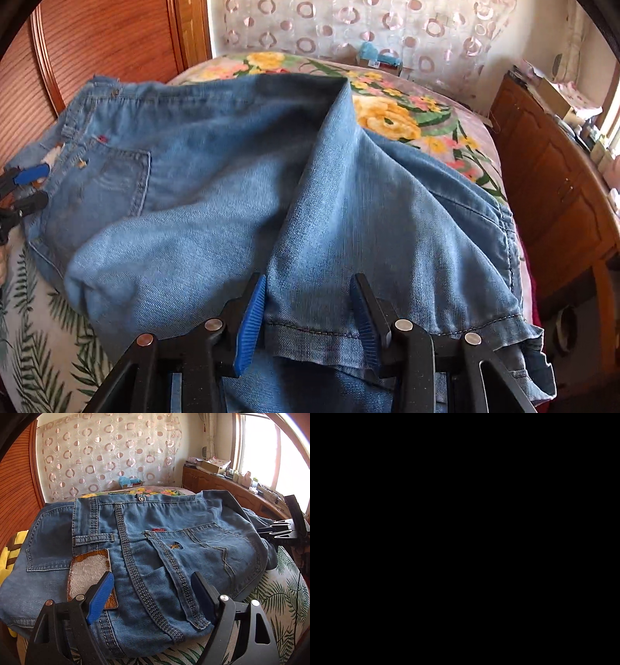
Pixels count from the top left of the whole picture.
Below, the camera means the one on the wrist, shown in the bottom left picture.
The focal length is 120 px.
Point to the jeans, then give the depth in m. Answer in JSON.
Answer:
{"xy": [155, 537], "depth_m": 0.157}

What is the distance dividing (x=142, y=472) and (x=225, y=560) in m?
1.811

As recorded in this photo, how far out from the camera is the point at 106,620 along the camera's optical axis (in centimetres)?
8.1

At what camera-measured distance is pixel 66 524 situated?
0.158 metres

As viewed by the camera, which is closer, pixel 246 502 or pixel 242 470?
pixel 246 502

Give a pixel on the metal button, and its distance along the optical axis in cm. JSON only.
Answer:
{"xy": [139, 497], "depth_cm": 17.5}

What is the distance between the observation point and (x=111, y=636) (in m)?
0.069

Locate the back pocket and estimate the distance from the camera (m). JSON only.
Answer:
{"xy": [203, 548], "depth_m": 0.144}

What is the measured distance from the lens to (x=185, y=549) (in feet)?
0.474

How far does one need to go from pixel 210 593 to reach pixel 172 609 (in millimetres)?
42

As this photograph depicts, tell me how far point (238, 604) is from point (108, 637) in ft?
0.327

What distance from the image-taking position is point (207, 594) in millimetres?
74

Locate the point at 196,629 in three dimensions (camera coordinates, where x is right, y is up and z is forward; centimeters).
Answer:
(4.1, -7.8, 8.4)

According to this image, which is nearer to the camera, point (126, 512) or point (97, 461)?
point (126, 512)

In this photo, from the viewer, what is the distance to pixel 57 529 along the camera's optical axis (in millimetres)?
150

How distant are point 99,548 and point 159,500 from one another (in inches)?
4.85

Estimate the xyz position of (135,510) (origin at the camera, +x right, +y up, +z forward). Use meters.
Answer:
(-0.025, 0.048, 0.169)

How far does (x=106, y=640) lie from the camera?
0.214ft

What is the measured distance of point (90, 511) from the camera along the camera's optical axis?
0.455 feet
